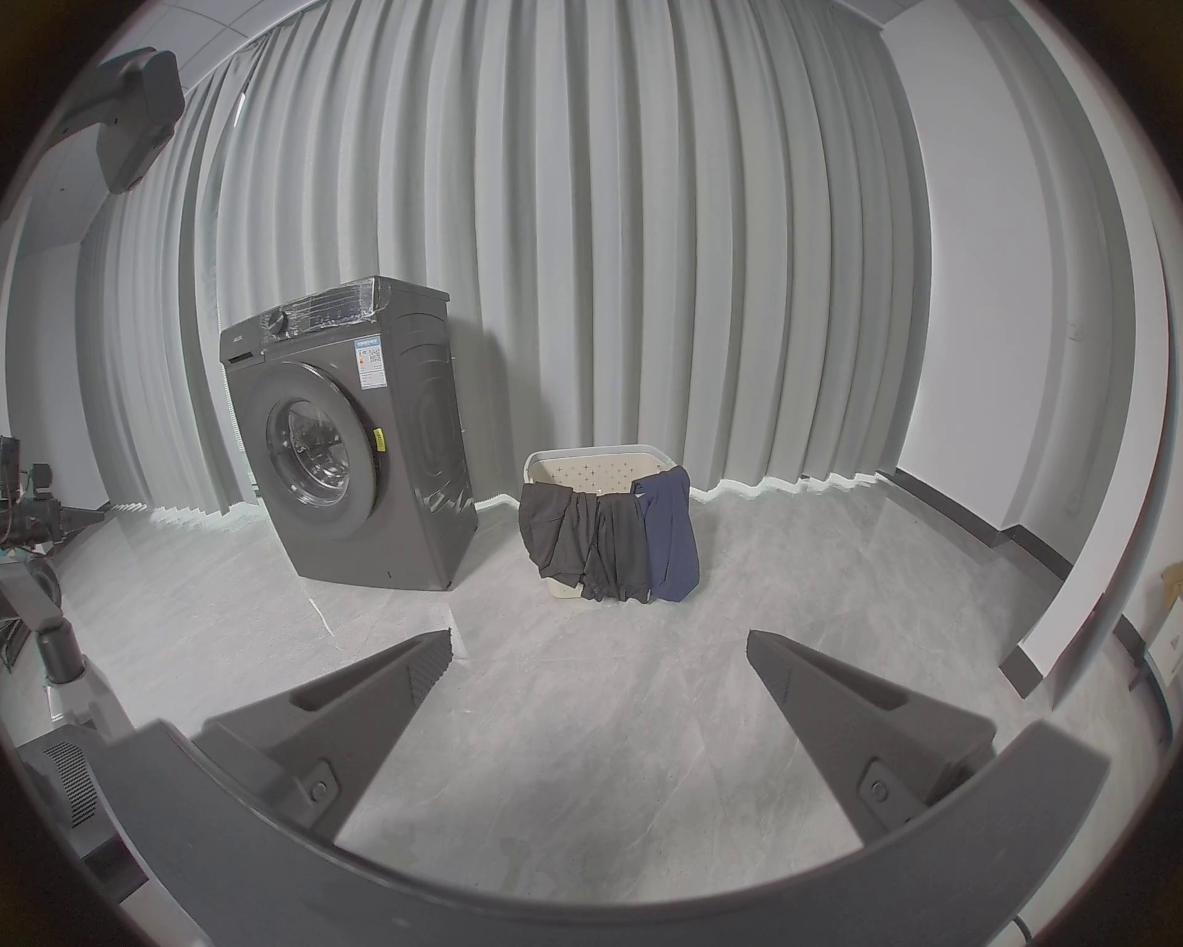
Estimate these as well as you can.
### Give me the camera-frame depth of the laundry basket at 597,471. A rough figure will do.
98 cm.

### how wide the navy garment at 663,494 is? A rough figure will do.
11 cm.

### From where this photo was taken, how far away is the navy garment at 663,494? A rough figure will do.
73 cm.

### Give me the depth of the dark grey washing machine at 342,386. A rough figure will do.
61 cm.

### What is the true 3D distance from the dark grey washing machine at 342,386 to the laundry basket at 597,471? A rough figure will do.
72 cm.

